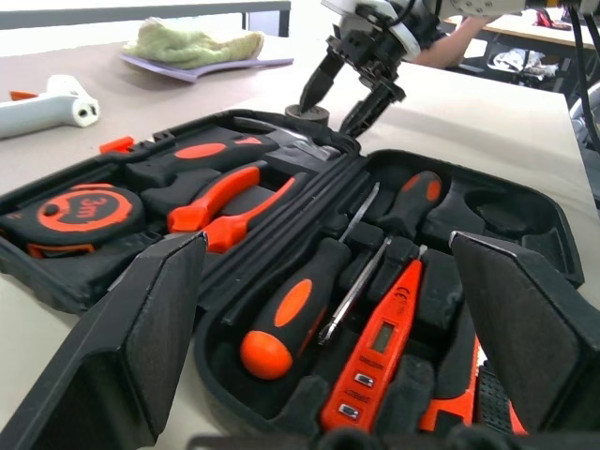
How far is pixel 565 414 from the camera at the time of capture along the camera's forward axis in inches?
2.46

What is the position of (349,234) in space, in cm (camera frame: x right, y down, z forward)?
(2.8, 0.5, 20.8)

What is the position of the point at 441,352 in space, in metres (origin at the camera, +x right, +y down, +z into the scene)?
(0.064, 0.057, 0.167)

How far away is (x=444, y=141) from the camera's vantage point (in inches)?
15.46

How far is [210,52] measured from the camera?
53.0 centimetres

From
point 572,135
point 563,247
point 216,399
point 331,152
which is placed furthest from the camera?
point 572,135

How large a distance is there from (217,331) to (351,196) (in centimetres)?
13.0

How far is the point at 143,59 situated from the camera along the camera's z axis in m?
0.49

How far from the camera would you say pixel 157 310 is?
0.224 feet

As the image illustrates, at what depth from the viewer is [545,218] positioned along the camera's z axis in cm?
24.4

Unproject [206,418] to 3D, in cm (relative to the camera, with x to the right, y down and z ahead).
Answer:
(-3.6, 7.4, 14.0)

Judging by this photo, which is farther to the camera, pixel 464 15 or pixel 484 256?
pixel 464 15

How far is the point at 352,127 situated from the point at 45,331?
0.28 m

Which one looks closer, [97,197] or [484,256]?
[484,256]

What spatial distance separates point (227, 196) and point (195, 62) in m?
0.37

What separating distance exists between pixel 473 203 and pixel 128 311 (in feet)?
0.83

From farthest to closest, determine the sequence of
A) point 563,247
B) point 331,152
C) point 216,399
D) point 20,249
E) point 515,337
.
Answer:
1. point 331,152
2. point 563,247
3. point 20,249
4. point 216,399
5. point 515,337

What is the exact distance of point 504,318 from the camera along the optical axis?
0.08 metres

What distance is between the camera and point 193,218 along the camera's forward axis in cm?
19.9

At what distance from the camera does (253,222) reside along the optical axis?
0.20 m

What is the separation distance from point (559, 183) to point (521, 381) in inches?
13.64

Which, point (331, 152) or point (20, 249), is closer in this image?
point (20, 249)

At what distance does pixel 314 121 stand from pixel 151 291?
0.33 meters
